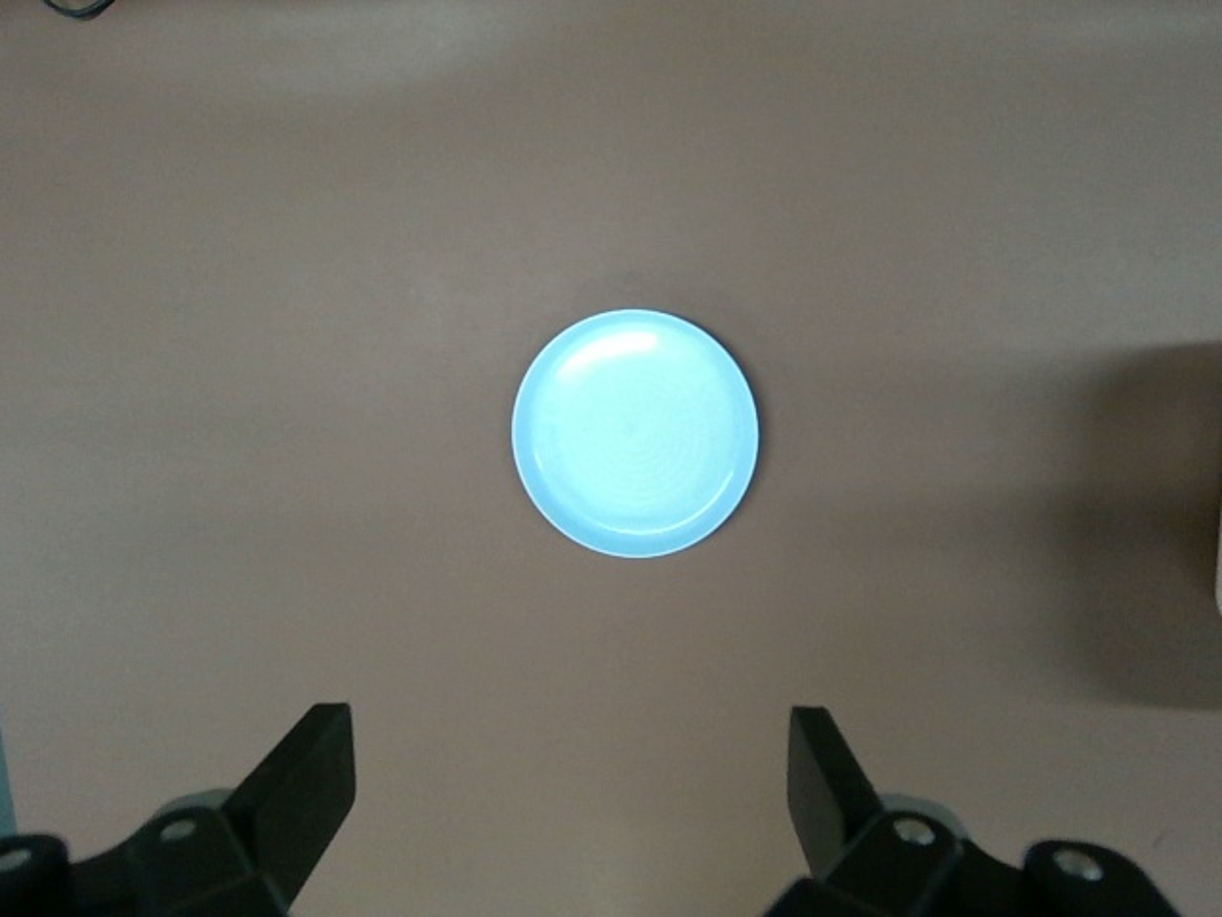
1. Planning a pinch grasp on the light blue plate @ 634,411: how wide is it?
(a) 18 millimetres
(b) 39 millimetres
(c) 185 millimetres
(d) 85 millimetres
c
